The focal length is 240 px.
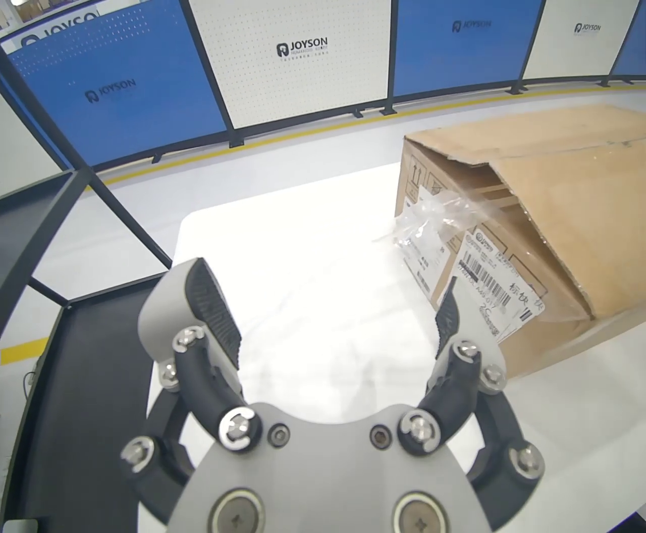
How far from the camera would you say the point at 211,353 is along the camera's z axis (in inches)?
3.22

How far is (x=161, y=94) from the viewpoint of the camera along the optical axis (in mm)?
1835

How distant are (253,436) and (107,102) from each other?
2.79 m

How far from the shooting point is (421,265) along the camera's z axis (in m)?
0.29

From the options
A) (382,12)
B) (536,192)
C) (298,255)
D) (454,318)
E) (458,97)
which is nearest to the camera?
(454,318)

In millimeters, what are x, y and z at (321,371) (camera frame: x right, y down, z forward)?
(-8, 120, 273)

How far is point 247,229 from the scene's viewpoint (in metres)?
0.44

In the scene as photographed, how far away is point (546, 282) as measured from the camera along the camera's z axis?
143 millimetres

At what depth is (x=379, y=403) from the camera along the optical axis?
9.72 inches

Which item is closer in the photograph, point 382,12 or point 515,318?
point 515,318

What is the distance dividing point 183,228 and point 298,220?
0.23 m

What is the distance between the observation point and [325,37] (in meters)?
1.82

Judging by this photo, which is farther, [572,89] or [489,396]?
[572,89]

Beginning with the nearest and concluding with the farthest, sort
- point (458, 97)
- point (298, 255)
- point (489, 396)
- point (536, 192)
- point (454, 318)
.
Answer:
point (489, 396), point (454, 318), point (536, 192), point (298, 255), point (458, 97)

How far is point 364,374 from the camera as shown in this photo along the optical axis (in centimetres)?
26.6

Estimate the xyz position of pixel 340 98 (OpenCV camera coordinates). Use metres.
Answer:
(0.108, -1.544, 2.181)

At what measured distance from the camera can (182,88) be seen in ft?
6.05

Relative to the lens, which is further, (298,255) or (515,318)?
(298,255)

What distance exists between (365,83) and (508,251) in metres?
2.57

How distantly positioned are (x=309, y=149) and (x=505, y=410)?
87.28 inches

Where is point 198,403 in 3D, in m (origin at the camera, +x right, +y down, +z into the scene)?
(-0.036, 0.038, 0.064)

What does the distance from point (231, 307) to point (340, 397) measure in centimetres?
19.2

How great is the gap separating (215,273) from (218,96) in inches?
88.36
